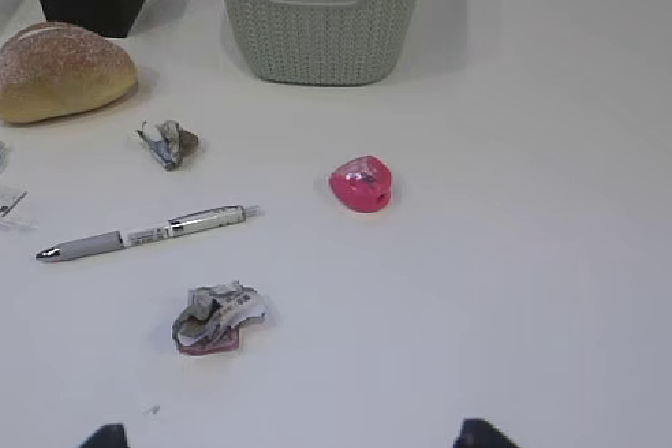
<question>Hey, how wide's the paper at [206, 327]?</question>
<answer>3.7 centimetres.</answer>
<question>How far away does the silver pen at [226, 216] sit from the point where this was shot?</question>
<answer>45.3 centimetres.</answer>
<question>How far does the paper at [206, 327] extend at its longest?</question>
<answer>5.5 centimetres.</answer>
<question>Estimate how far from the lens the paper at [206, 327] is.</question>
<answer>37.7 centimetres.</answer>
